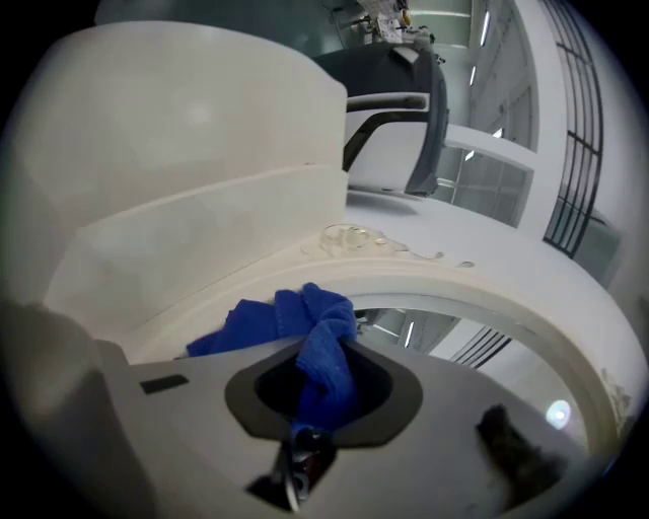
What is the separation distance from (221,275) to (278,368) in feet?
0.631

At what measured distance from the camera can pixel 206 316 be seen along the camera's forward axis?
0.144m

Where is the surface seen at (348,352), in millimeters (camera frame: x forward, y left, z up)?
(83, -13, -54)

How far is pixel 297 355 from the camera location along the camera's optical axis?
0.255ft

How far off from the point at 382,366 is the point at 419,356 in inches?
0.87

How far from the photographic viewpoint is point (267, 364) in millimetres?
64

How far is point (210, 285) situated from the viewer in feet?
0.625

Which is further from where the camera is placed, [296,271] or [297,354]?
[296,271]

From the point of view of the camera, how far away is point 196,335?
0.133 metres

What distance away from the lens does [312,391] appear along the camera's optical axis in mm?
74

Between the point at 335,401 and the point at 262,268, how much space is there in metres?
0.207

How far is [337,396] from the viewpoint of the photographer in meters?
0.068

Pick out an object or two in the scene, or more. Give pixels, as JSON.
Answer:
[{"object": "blue cloth", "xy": [304, 324]}]

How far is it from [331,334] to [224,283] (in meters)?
0.184

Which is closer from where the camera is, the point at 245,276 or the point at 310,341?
the point at 310,341

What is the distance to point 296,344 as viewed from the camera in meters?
0.087

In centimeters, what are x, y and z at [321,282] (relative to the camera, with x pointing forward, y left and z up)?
(19.7, 0.5, -2.8)

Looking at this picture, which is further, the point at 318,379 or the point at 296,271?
the point at 296,271
